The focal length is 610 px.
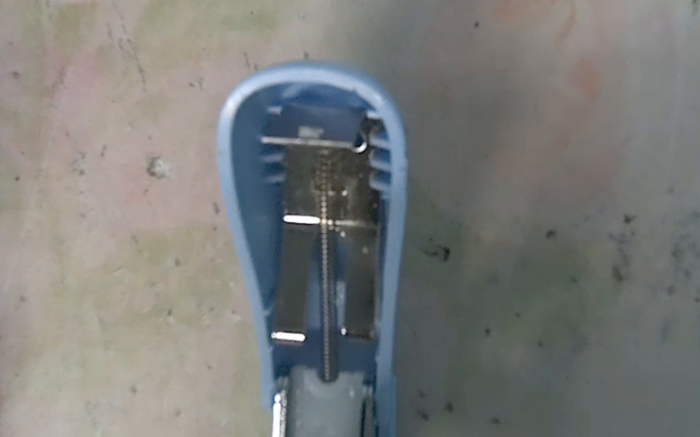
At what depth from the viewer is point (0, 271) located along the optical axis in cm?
13.7

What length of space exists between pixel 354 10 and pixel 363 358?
0.064 meters

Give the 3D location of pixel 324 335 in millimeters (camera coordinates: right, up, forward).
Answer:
(-4, -18, 106)

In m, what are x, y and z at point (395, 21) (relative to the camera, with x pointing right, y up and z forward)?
(0.010, 0.037, 0.120)

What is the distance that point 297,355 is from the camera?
0.352 feet

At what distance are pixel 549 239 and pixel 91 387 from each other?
0.327 ft

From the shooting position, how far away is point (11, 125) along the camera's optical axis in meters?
0.135

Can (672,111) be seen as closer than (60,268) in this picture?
Yes

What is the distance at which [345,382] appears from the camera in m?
0.108

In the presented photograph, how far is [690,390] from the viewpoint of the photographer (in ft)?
0.379

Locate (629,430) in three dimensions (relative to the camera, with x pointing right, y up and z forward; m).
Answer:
(0.053, -0.037, 0.118)

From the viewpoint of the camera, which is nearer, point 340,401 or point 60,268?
point 340,401

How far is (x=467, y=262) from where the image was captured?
12.1cm

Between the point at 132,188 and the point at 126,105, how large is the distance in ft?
0.055

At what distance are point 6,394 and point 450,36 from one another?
119 mm

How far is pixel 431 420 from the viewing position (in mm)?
123

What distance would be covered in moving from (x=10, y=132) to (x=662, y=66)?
13.6 cm

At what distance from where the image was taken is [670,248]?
0.115m

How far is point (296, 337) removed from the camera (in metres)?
0.105

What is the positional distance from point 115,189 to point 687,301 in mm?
116
